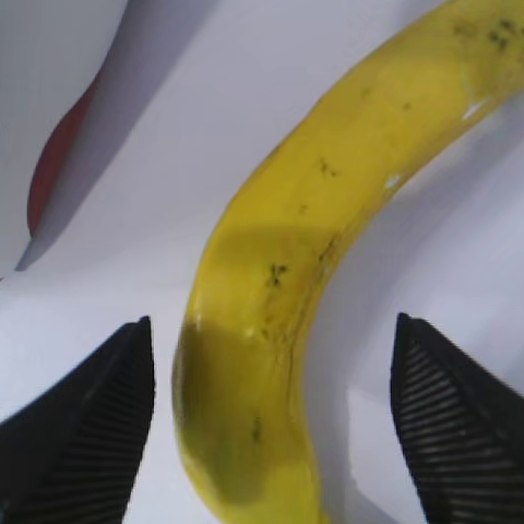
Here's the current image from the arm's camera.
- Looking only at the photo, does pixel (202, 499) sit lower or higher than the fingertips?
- In the photo, pixel (202, 499) appears lower than the fingertips.
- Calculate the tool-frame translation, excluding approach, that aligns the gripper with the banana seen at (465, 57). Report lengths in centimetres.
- The sideways and vertical offset from the gripper's axis to the banana seen at (465, 57) is 5.1 centimetres right and 5.9 centimetres up.
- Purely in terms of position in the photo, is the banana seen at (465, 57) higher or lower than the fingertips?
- The banana seen at (465, 57) is higher in the photo.
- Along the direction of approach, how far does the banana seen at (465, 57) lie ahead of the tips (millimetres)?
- Close to 45 millimetres.
